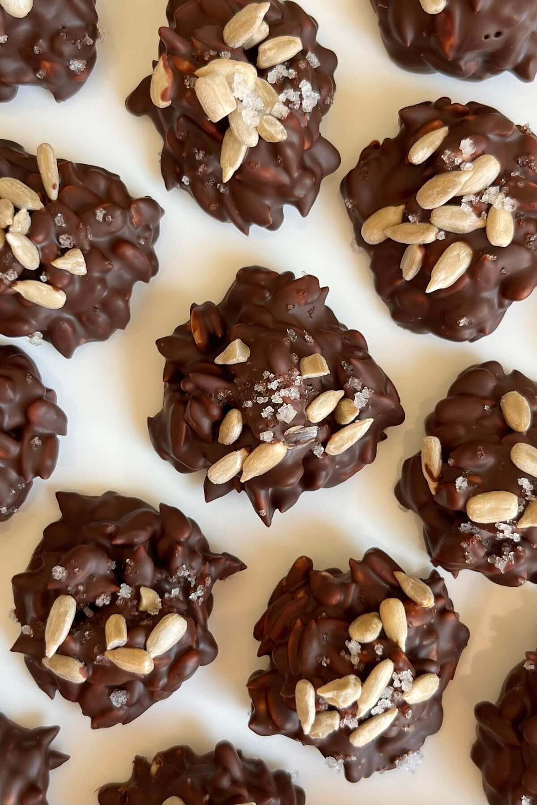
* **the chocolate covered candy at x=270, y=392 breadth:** 4 centimetres
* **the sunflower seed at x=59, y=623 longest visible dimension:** 1 centimetre
